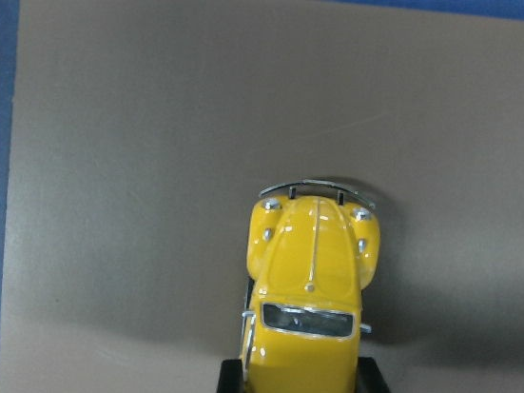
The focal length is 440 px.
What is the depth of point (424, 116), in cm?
17.4
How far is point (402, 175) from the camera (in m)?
0.18
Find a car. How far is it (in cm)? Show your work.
Position in the image: (308, 313)
Edges: (242, 315), (359, 324)
Size in the image = √((359 - 242)² + (324 - 315)²) = 117 px
Real size ≈ 4.0 cm
Distance = focal length × real size / size in the image = 440 × 4.0 / 117 = 15.0 cm
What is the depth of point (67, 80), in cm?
17.9
